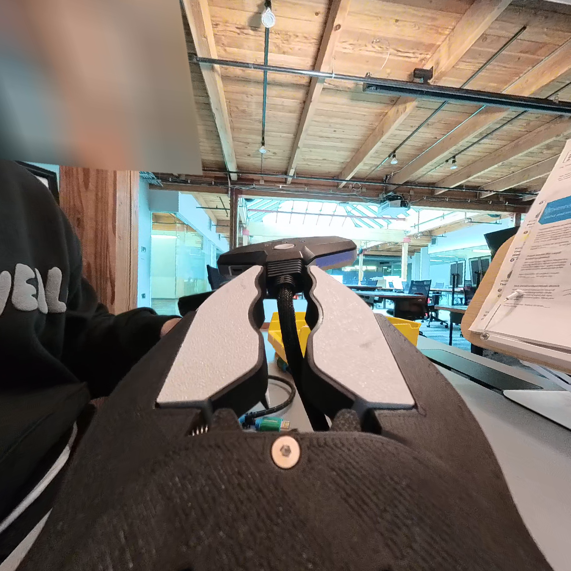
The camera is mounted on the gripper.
Q: If you measured straight from the spot at pixel (550, 201) to the black switch located at (287, 251) with a ruler, what would you get? Report lengths in centimetres.
A: About 55.6 centimetres.
Q: Now find how far the spot at pixel (209, 538) is from the spot at pixel (520, 95). Report lengths in centimetres.
A: About 472.1 centimetres.
Q: Where along the depth axis is the black switch located at (287, 251), counting from the camera? Report lengths in centimetres.
A: About 15.5 centimetres.
